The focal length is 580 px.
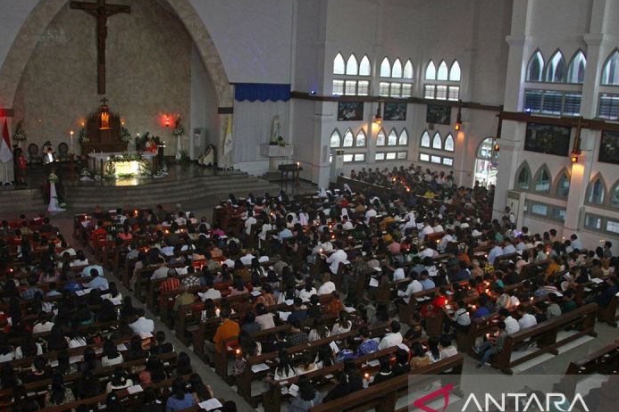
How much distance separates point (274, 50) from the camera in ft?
90.8

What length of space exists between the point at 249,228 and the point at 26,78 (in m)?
13.3

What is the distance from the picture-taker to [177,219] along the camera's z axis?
58.6 ft

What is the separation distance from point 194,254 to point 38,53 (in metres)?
15.1

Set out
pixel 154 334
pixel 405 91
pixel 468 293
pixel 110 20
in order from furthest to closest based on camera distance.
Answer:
pixel 405 91
pixel 110 20
pixel 468 293
pixel 154 334

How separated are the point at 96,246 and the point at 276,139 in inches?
538

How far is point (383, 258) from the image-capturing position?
1565cm

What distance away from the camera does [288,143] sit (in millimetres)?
29170

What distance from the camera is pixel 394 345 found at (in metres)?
10.3

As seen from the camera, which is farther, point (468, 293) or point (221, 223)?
point (221, 223)

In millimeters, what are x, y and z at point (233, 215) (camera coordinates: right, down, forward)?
(-2554, 315, 19619)

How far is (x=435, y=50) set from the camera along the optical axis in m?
29.6

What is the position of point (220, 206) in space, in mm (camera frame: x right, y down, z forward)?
(-3153, 15, 20574)

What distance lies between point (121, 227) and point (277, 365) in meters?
8.81

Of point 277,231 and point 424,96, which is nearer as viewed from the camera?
point 277,231

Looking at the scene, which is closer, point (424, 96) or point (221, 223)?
point (221, 223)

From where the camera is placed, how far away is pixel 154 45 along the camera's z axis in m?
27.3

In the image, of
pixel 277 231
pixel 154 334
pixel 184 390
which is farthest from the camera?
pixel 277 231

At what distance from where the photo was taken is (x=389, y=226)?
18070 millimetres

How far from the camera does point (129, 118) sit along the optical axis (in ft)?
89.3

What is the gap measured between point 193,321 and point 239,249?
390 centimetres

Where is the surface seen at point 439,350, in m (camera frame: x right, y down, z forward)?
(2.24, 2.51, 10.18)

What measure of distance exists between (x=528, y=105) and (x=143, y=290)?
47.6 ft
